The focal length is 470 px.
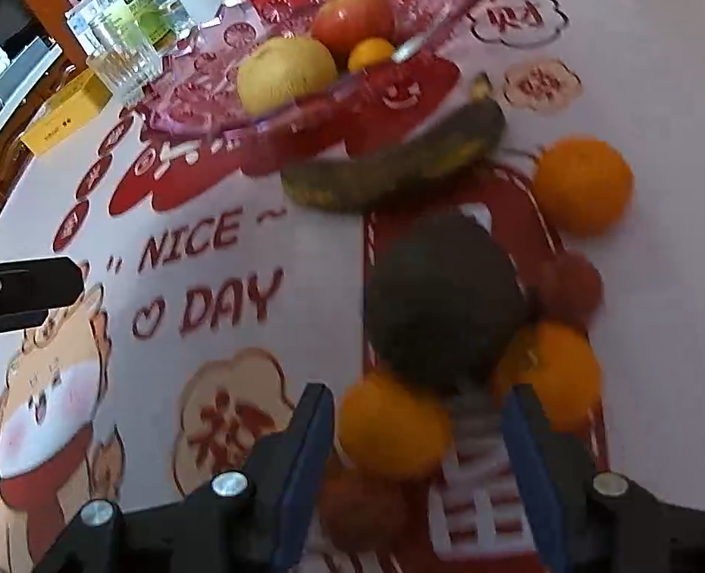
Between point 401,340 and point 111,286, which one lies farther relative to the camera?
point 111,286

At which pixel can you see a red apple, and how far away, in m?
(354, 15), 0.286 m

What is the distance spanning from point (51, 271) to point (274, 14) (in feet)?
1.091

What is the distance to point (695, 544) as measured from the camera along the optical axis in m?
0.054

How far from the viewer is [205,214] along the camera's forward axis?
0.309 meters

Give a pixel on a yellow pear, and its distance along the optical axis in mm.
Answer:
(286, 73), 261 mm

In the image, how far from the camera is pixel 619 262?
17.6cm

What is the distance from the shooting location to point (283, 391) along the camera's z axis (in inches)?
8.32

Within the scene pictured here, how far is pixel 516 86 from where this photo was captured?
256mm

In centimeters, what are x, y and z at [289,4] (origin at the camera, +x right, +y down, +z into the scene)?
(-6.6, -25.9, 37.0)

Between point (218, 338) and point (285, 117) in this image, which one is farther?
point (218, 338)

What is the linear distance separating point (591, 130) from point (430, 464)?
0.628ft

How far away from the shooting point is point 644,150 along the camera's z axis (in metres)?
0.197

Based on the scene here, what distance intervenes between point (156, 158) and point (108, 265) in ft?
0.384

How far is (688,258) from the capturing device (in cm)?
16.2

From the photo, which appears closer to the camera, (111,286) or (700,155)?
(700,155)

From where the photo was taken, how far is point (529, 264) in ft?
0.637

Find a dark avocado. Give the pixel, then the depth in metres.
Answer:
(443, 303), 0.146 metres

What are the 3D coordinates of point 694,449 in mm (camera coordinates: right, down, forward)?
(122, 61, 127)

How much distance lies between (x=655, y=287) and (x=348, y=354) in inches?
5.45
